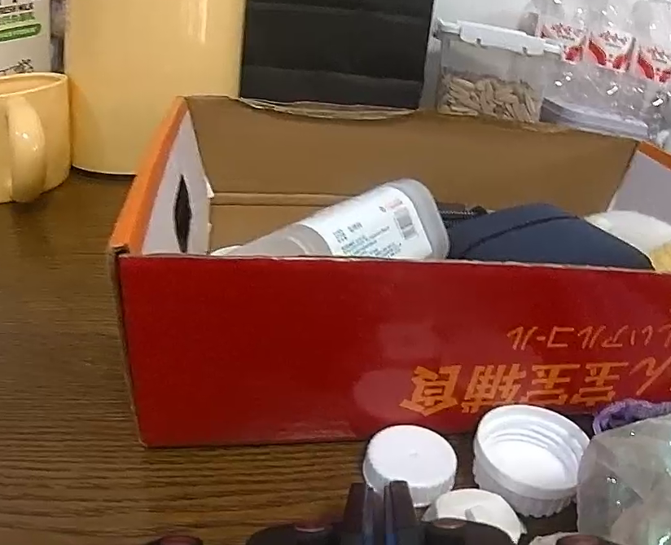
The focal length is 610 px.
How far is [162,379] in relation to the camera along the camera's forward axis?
176 millimetres

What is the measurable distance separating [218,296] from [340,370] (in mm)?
45

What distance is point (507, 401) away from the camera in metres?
0.202

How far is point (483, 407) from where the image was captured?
20.2 cm

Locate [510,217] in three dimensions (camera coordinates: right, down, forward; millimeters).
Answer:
(84, -28, 286)

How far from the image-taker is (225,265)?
6.32 inches

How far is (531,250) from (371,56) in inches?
14.11

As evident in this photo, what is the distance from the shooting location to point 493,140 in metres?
0.398

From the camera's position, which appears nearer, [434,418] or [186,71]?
[434,418]

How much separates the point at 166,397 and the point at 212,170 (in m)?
0.225

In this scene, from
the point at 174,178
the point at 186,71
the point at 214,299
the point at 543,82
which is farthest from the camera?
the point at 543,82

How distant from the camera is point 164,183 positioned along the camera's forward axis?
237mm

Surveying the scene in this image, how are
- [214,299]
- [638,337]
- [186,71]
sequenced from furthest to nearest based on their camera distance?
[186,71]
[638,337]
[214,299]

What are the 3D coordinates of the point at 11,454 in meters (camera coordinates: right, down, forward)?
(-0.113, 0.058, 0.181)

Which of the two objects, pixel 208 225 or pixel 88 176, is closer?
pixel 208 225

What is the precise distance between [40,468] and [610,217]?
299mm

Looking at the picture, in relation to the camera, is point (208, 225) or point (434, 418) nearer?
point (434, 418)

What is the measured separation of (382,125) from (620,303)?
0.756ft

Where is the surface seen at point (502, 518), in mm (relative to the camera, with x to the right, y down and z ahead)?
(49, 72, 163)

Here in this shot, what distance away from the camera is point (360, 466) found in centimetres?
19.3

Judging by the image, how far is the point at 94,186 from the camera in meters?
0.414

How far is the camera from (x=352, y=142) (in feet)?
1.264

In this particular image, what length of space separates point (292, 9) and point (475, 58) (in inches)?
6.83
